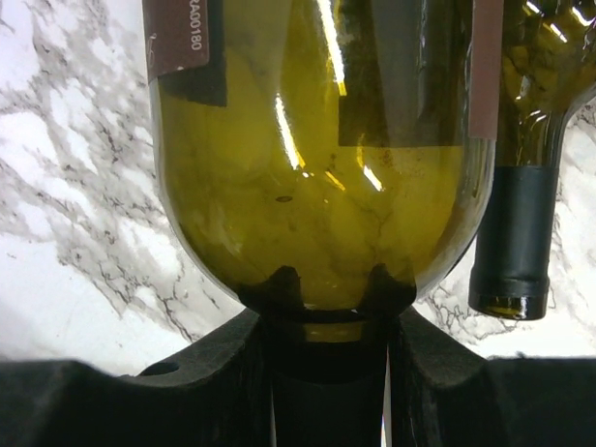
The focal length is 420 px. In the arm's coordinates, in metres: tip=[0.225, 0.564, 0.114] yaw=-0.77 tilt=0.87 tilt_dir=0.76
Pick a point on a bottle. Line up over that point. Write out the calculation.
Bottle: at (570, 38)
Spot straight below the gripper: (336, 287)
Gap right in the picture ≈ 0.081 m
Gap up in the picture ≈ 0.085 m
Picture right, in the arm's axes = (cos(yaw), sin(yaw)) = (cos(-0.77), sin(-0.77)) = (0.718, -0.696)
Picture up, in the arm's axes = (-sin(yaw), cos(yaw)) = (0.696, 0.718)
Move = gap right * picture right + gap up * picture up = 0.081 * (0.718, -0.696) + 0.085 * (0.696, 0.718) = (0.117, 0.005) m
Target = tip + move = (0.225, 0.564) + (0.117, 0.005) = (0.342, 0.569) m
Distance to move = sqrt(0.117^2 + 0.005^2) = 0.117 m
Lined up to begin with (within 0.02 m)? 0.117 >= 0.02, so no
